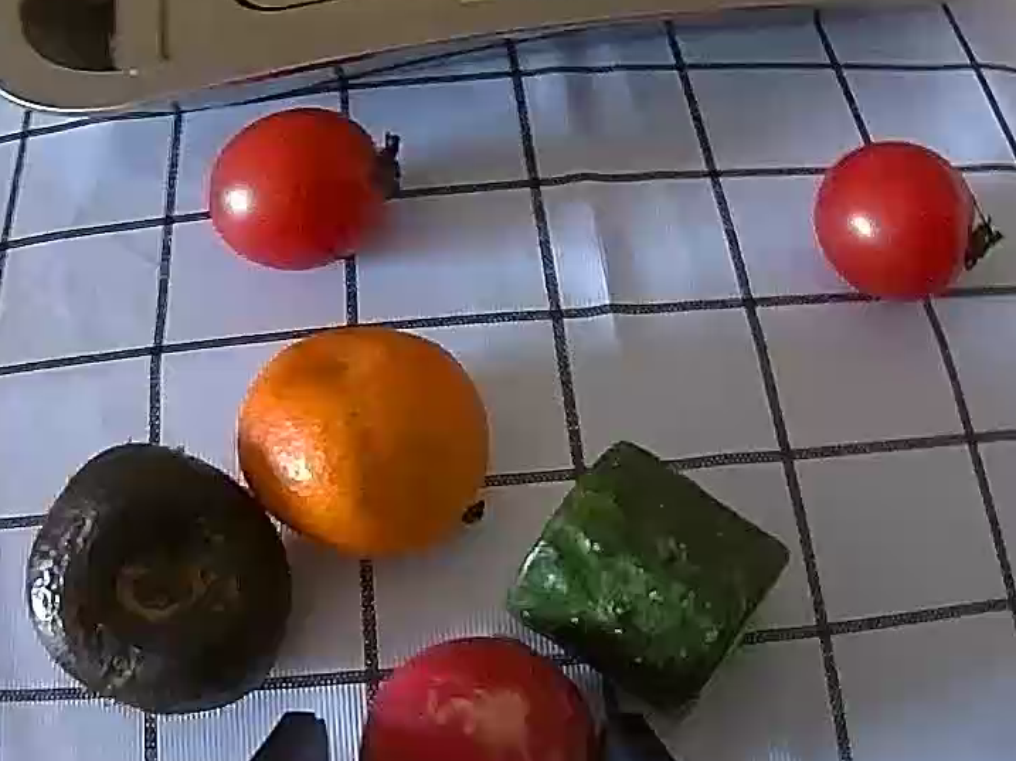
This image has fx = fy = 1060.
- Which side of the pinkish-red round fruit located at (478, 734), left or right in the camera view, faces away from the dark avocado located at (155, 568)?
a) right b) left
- a) right
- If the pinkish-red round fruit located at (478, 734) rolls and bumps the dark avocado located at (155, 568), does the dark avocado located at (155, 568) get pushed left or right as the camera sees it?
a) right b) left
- b) left
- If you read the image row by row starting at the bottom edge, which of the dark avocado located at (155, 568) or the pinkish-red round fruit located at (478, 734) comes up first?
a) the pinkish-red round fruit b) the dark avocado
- a) the pinkish-red round fruit
